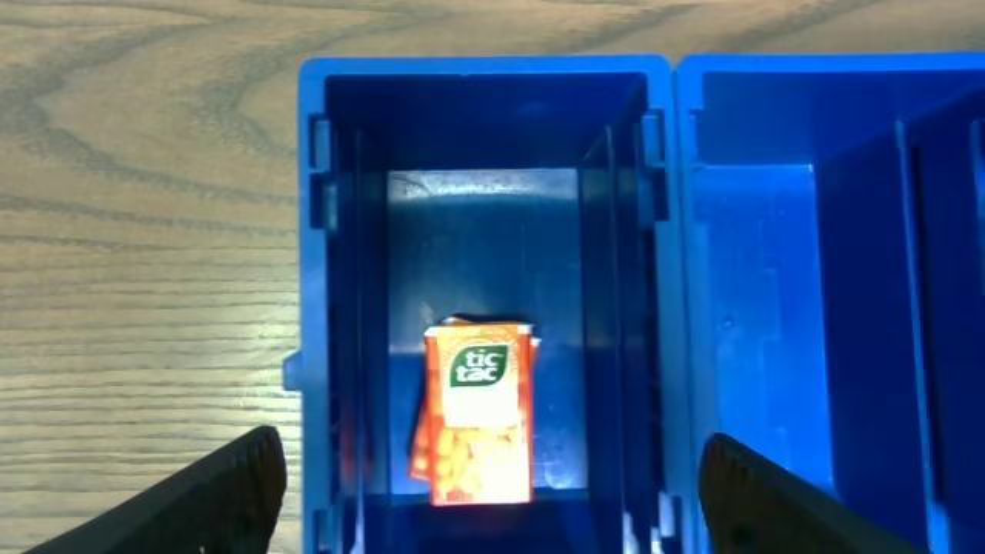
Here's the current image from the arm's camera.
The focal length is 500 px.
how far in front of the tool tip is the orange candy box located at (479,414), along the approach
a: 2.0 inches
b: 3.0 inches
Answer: a: 2.0 inches
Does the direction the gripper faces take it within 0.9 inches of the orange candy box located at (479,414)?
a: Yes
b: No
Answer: b: No
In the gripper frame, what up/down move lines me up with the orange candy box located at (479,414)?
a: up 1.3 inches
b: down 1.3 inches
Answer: b: down 1.3 inches
